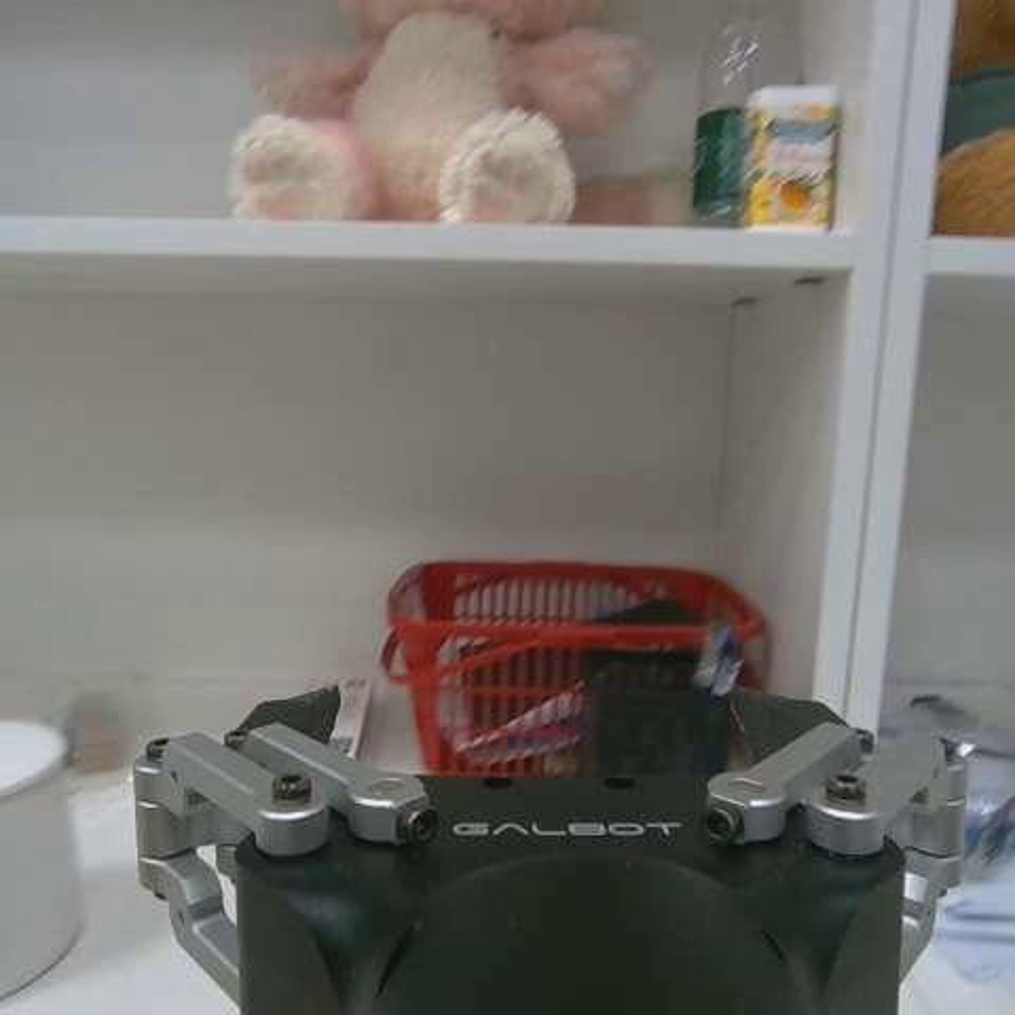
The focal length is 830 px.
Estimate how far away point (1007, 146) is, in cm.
41.8
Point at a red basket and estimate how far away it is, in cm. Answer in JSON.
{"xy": [495, 643], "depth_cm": 51.1}
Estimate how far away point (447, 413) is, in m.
0.669
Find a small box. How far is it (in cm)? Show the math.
Location: (791, 121)
Edge pixels: (749, 156), (836, 160)
Apparent size = sqrt((836 - 749)^2 + (160 - 156)^2) = 87 px
True size: about 4.5 cm
Distance from the camera = focal length * true size / apparent size = 830 * 4.5 / 87 = 42.9 cm
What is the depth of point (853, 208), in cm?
42.1
